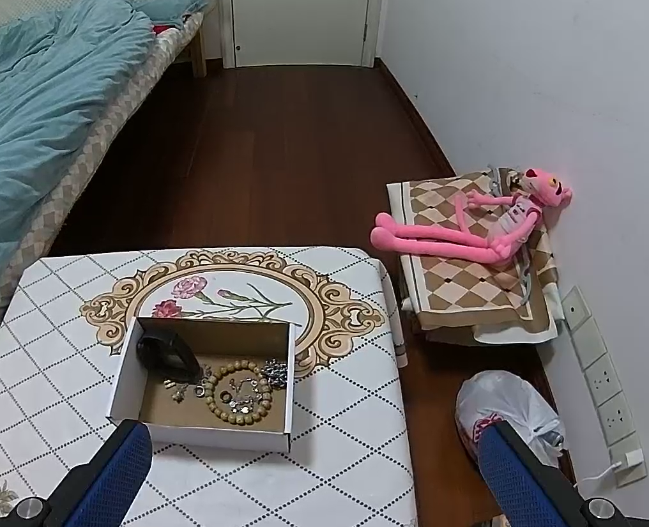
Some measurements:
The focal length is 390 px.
(1) Hey, which is nearer the camera, the spot at pixel column 592, row 343 or the spot at pixel column 274, row 34?
Solution: spot at pixel column 592, row 343
(2) camera distance: the spot at pixel column 545, row 52 less than the spot at pixel column 193, row 359?
Solution: no
(3) At what distance from the camera does the spot at pixel column 311, row 318 appear, in mm? Roughly is fine.
Solution: 490
